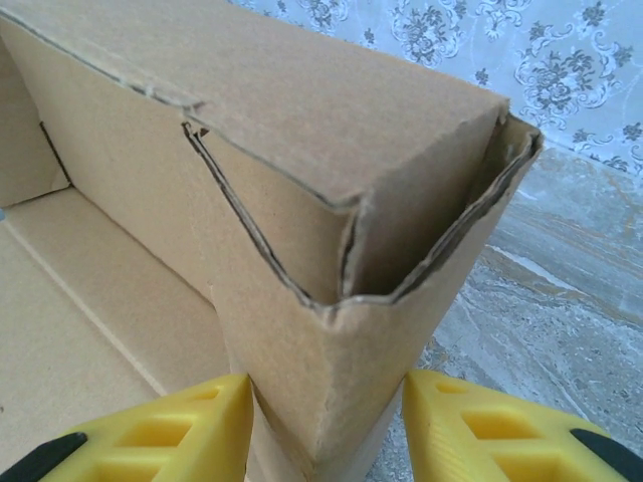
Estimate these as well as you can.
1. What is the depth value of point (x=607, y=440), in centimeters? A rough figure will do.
6
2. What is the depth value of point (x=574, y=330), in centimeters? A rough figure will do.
21
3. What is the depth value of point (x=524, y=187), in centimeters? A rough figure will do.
27
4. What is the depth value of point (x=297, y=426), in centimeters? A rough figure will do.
8
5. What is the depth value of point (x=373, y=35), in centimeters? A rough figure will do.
37
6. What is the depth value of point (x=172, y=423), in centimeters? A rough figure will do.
7
